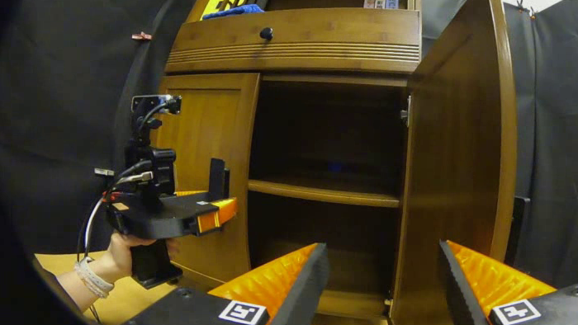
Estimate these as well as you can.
Is pixel (x=298, y=6) nearer the camera than pixel (x=270, y=11), or is it the reverse?
=> Pixel (x=270, y=11).
What distance separates pixel (x=202, y=69) from the camera?
=> 20.4 inches.
Work out how far pixel (x=331, y=299) is from the camera's viewpoint.
=> 21.5 inches.
What is the distance between the camera and pixel (x=210, y=264)?
=> 21.2 inches.
